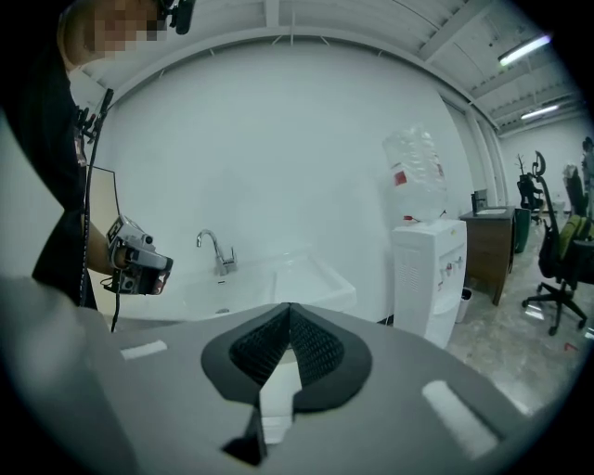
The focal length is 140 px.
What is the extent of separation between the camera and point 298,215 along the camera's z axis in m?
0.81

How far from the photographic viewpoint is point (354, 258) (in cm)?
85.8

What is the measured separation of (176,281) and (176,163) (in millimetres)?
778

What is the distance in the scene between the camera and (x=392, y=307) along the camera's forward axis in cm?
91.4

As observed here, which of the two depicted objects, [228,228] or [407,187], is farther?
[228,228]

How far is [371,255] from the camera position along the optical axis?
0.87 m

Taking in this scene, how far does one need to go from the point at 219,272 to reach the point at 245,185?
0.53 meters

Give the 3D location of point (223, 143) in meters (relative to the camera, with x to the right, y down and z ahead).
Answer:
(-0.447, -0.586, 0.745)

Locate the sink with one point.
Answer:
(277, 278)

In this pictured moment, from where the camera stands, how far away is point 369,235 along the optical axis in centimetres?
86.0

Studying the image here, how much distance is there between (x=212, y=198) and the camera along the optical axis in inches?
30.07

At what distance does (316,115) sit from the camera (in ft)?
2.56

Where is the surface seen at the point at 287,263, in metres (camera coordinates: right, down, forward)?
(-0.037, 0.158, 0.790)

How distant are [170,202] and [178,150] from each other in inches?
14.50

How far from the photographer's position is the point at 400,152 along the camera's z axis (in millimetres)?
526

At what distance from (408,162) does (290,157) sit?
25.25 inches

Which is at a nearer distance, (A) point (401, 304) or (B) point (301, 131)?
(A) point (401, 304)

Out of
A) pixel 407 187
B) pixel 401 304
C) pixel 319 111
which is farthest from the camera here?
pixel 319 111
